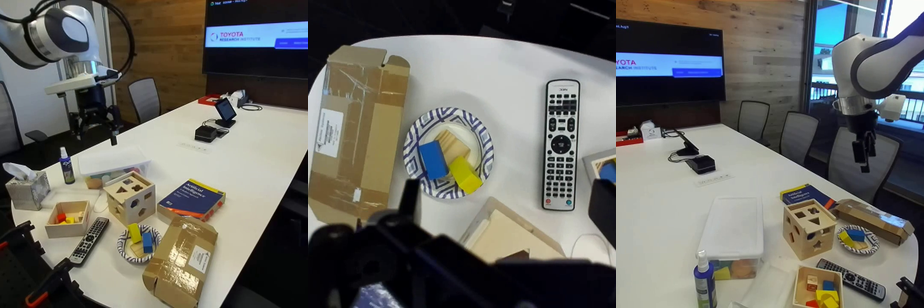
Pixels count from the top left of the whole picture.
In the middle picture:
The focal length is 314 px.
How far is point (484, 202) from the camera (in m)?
0.541
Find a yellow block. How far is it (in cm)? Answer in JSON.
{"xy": [465, 175], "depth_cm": 48.3}
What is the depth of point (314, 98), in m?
0.591
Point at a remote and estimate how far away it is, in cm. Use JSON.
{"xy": [560, 145], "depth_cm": 49.0}
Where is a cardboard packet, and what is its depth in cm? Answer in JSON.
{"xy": [358, 141], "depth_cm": 49.3}
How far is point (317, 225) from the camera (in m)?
0.602
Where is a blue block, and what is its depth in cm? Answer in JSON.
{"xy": [434, 160], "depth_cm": 50.7}
